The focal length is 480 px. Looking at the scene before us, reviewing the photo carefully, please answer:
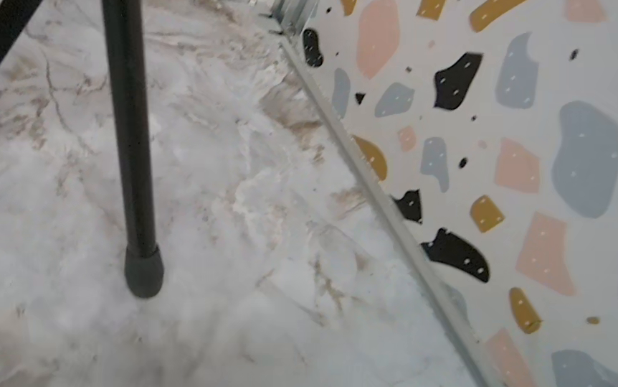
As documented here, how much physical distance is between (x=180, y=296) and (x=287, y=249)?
0.076 meters

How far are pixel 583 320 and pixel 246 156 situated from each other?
20.8cm

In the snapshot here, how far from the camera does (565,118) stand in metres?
0.348

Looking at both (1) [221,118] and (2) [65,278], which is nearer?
(2) [65,278]

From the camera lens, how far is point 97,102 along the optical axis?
11.34 inches

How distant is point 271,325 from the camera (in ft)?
0.806

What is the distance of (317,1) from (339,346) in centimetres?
36.2

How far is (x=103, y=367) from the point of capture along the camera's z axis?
188 mm

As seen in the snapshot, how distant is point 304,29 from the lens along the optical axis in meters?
0.536

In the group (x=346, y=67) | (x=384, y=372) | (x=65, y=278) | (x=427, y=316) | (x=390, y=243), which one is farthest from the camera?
(x=346, y=67)

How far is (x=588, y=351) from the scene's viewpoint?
13.21 inches

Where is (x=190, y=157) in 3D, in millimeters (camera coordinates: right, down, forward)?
(-74, -21, 296)

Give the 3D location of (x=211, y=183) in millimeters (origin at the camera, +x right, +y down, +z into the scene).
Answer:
(-59, -6, 291)

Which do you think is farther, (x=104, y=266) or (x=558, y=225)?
(x=558, y=225)

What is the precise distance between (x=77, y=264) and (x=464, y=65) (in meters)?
0.304

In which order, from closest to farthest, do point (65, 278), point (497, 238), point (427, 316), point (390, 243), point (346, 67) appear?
point (65, 278), point (427, 316), point (390, 243), point (497, 238), point (346, 67)

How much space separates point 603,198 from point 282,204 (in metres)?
0.172

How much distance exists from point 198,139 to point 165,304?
12.1cm

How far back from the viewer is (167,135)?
0.982 feet

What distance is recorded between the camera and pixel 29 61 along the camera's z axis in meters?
0.282

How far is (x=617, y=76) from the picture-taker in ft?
1.087

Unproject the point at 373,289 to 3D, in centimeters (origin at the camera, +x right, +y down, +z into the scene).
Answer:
(3.2, 5.0, 29.7)

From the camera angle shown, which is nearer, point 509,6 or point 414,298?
point 414,298
